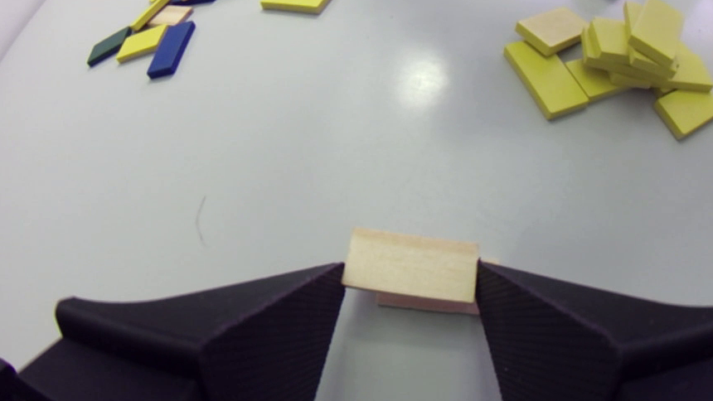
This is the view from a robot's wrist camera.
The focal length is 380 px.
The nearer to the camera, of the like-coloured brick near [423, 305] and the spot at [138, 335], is the spot at [138, 335].
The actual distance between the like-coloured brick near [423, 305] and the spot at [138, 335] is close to four inches.
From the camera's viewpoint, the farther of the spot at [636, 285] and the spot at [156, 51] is the spot at [156, 51].
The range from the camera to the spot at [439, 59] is six inches.
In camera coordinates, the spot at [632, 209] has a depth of five inches.
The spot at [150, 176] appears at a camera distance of seven inches.
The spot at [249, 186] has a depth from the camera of six inches.
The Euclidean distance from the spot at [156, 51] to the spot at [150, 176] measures four inches.
